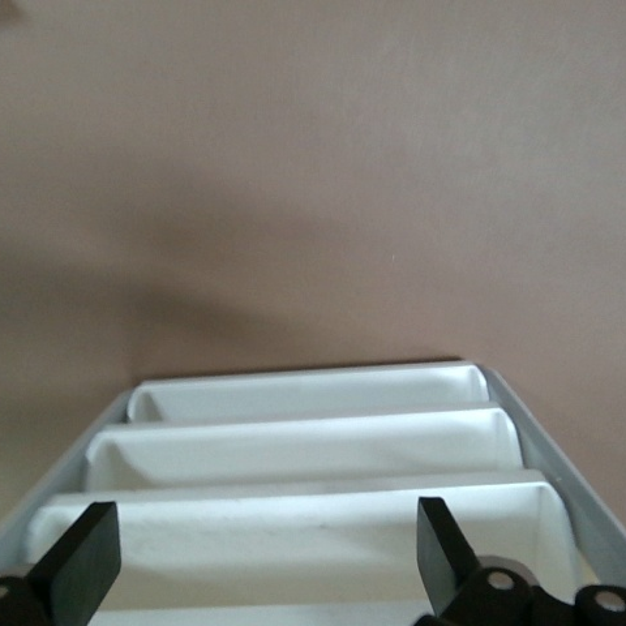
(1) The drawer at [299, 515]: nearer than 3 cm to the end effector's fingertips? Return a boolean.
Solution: false
